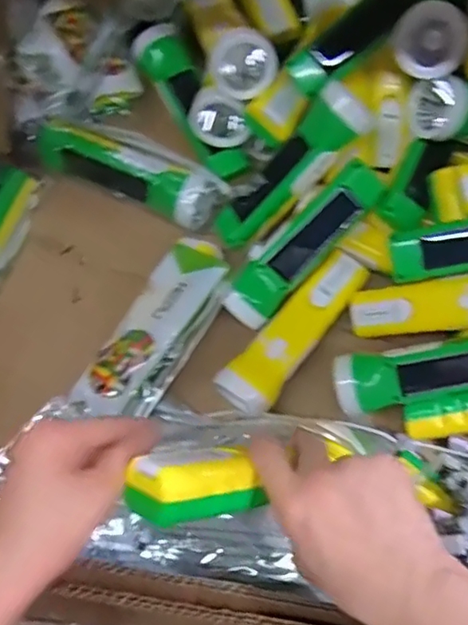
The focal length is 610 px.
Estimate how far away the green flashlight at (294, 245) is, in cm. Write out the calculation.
Endpoints: (372, 169), (234, 316)
Actual size: about 17.3 cm
Apparent size = sqrt((372 - 234)^2 + (316 - 169)^2) = 202 px
Distance from the camera = focal length * actual size / apparent size = 610 * 17.3 / 202 = 52.2 cm
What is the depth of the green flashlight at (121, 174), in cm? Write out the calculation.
Endpoints: (40, 127), (219, 206)
Actual size: about 18.2 cm
Apparent size = sqrt((219 - 40)^2 + (206 - 127)^2) = 196 px
Distance from the camera = focal length * actual size / apparent size = 610 * 18.2 / 196 = 56.6 cm
